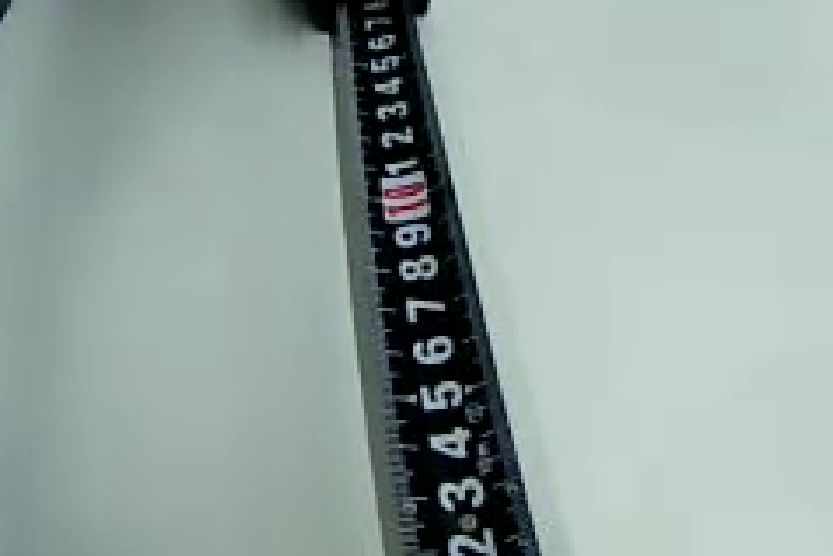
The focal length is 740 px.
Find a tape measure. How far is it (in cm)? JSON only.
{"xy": [446, 449], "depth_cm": 13.5}
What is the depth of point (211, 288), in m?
0.170
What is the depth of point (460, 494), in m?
0.129
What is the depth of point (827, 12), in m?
0.219
